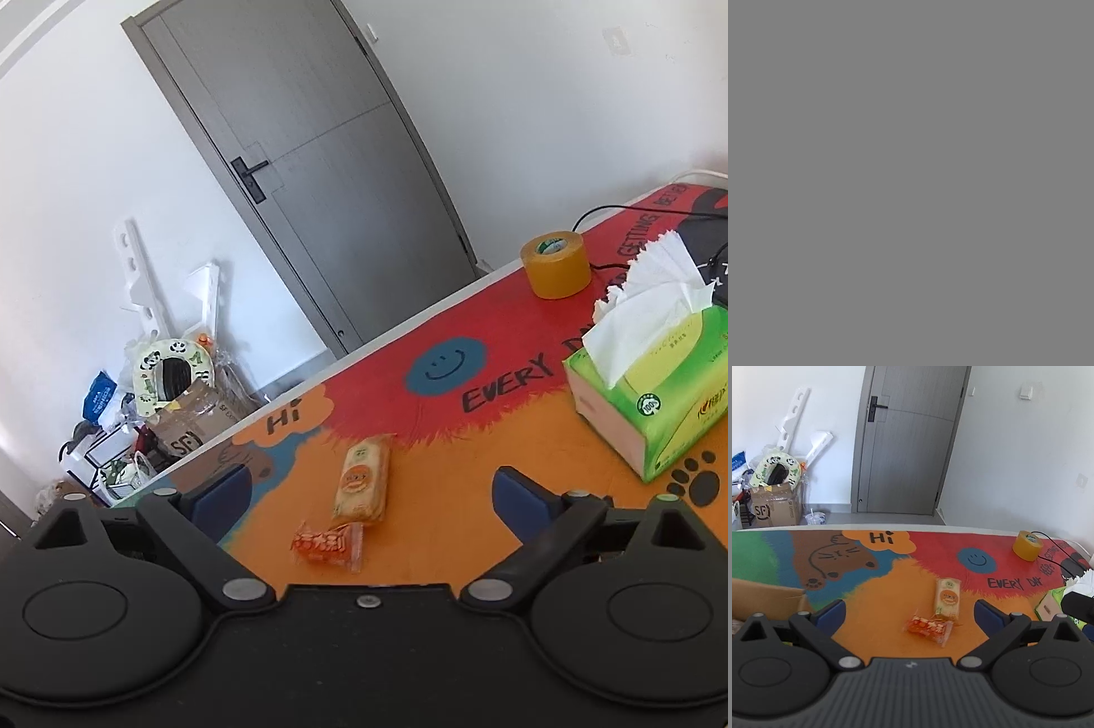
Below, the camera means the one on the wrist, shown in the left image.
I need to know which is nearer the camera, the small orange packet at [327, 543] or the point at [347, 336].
The small orange packet at [327, 543].
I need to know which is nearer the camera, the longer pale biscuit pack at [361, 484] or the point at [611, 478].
The point at [611, 478].
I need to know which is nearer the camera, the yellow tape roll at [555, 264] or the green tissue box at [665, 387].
The green tissue box.
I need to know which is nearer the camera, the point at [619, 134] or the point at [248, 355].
The point at [619, 134].
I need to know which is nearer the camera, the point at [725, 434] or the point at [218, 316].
The point at [725, 434].
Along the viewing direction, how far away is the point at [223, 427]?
69.5 inches.
